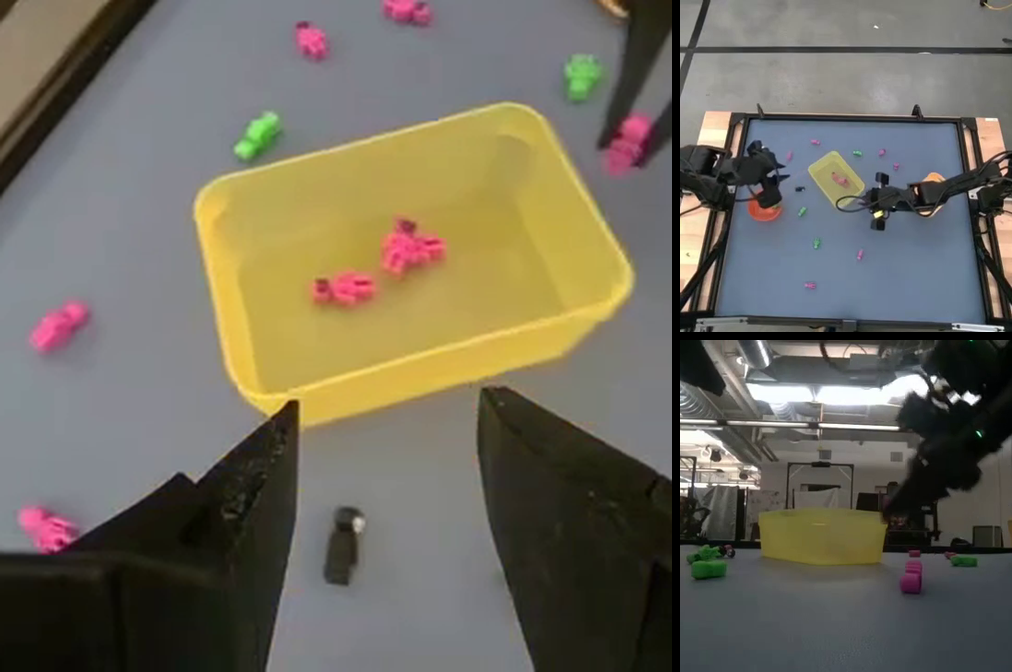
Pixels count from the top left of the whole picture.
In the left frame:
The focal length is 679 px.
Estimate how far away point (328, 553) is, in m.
0.307
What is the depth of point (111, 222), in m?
0.428
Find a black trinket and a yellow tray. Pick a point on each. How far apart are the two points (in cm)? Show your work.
Black trinket: pixel (347, 539), depth ≈ 31.0 cm
Yellow tray: pixel (410, 266), depth ≈ 38.5 cm
Gap across the image ≈ 13.5 cm
Depth gap = 38.5 - 31.0 = 7.5 cm
Distance = √(gap across the image² + depth gap²) = √(13.5² + 7.5²) = 15.4 cm
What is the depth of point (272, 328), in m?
0.376
